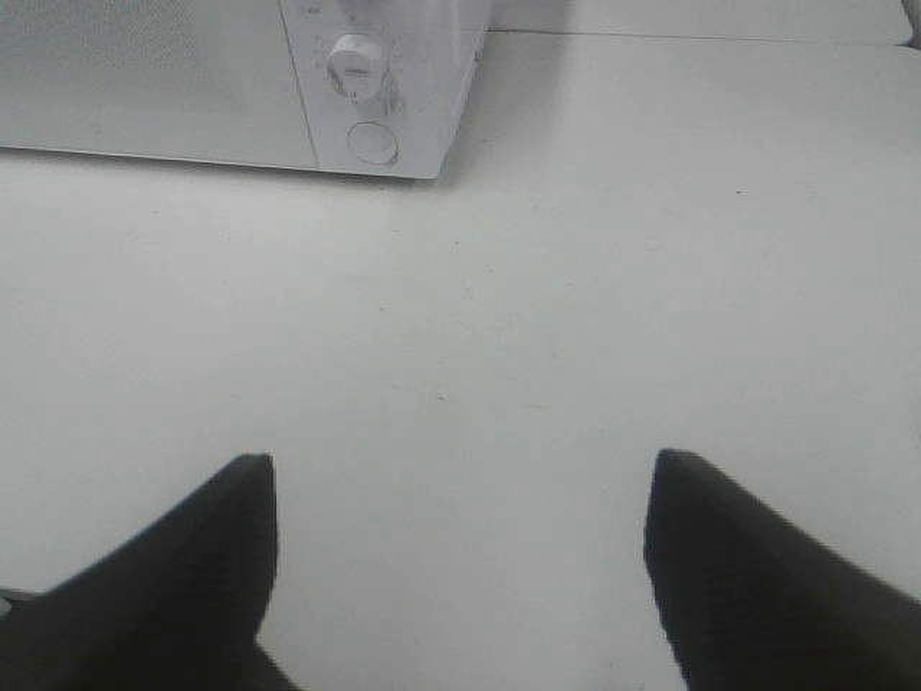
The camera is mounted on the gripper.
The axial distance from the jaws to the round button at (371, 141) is 16.7 inches.
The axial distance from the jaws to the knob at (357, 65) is 14.9 inches.
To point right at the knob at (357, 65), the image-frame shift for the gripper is up.
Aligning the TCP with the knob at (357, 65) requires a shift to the left.
